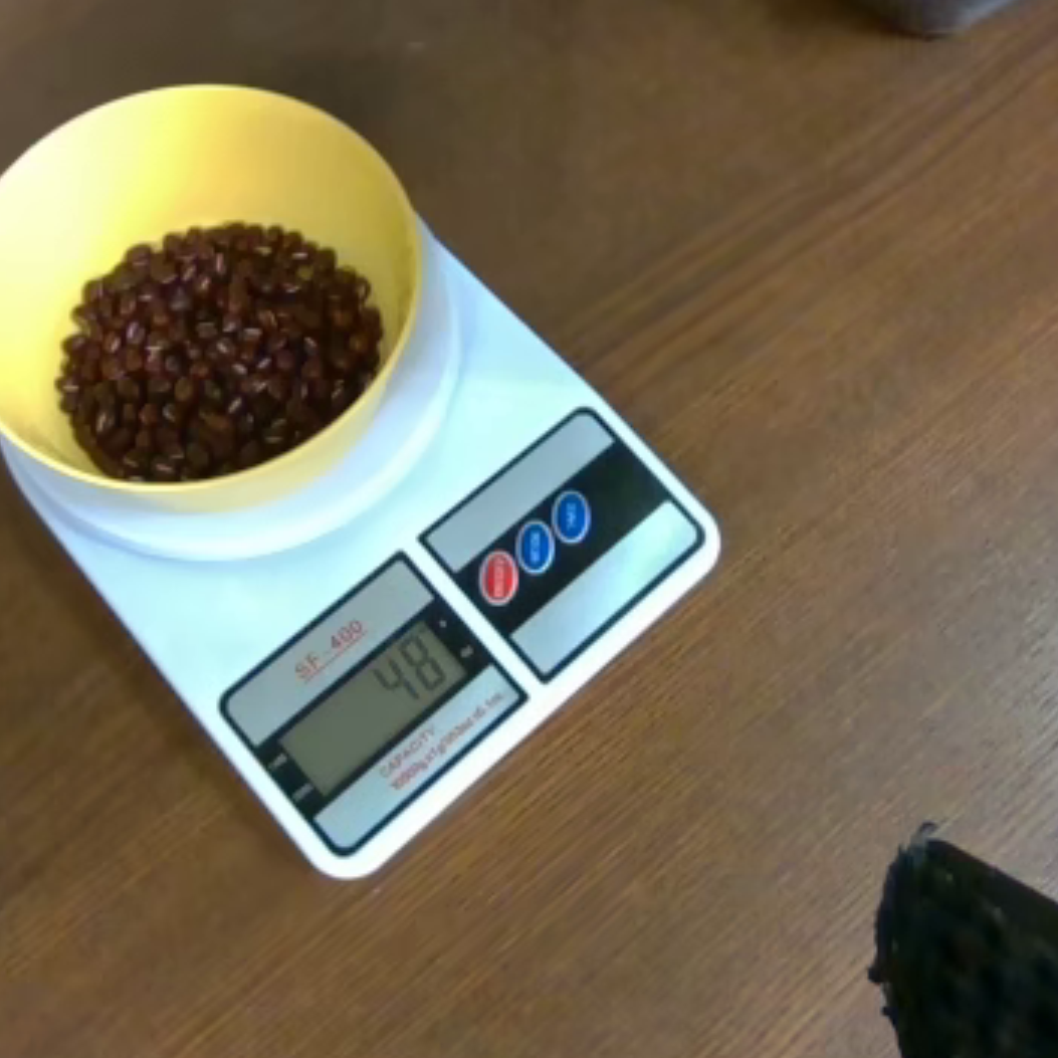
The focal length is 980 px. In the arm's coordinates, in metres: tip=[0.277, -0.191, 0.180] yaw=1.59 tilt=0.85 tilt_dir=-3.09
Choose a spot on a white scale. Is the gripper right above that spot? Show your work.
White scale: pixel (375, 616)
Going straight down, the gripper lands at: (461, 921)
Offset right in the picture ≈ -0.023 m
Offset up in the picture ≈ 0.080 m
Picture right, in the arm's axes = (cos(yaw), sin(yaw)) = (cos(1.59), sin(1.59)) = (-0.019, 1.000)
Picture up, in the arm's axes = (-sin(yaw), cos(yaw)) = (-1.000, -0.019)
Move = offset right * picture right + offset up * picture up = -0.023 * (-0.019, 1.000) + 0.080 * (-1.000, -0.019) = (-0.080, -0.025) m
Goal = tip + move = (0.277, -0.191) + (-0.080, -0.025) = (0.197, -0.216) m
Length of the move = sqrt((-0.080)^2 + (-0.025)^2) = 0.084 m
Lined up (within 0.02 m)? 0.084 >= 0.02, so no
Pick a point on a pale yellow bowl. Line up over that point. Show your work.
Pale yellow bowl: pixel (209, 155)
Going straight down, the gripper lands at: (461, 921)
Offset right in the picture ≈ -0.071 m
Offset up in the picture ≈ 0.203 m
Picture right, in the arm's axes = (cos(yaw), sin(yaw)) = (cos(1.59), sin(1.59)) = (-0.019, 1.000)
Picture up, in the arm's axes = (-sin(yaw), cos(yaw)) = (-1.000, -0.019)
Move = offset right * picture right + offset up * picture up = -0.071 * (-0.019, 1.000) + 0.203 * (-1.000, -0.019) = (-0.202, -0.075) m
Goal = tip + move = (0.277, -0.191) + (-0.202, -0.075) = (0.075, -0.266) m
Length of the move = sqrt((-0.202)^2 + (-0.075)^2) = 0.215 m
Already lined up (within 0.02 m)? 0.215 >= 0.02, so no
